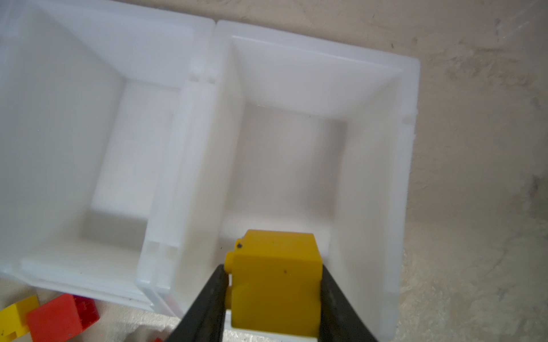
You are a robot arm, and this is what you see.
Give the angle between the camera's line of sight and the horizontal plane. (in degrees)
83°.

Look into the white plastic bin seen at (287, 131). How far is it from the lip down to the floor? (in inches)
3.0 inches.

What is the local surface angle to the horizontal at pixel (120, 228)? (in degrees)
1°.

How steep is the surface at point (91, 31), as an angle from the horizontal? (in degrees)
86°.

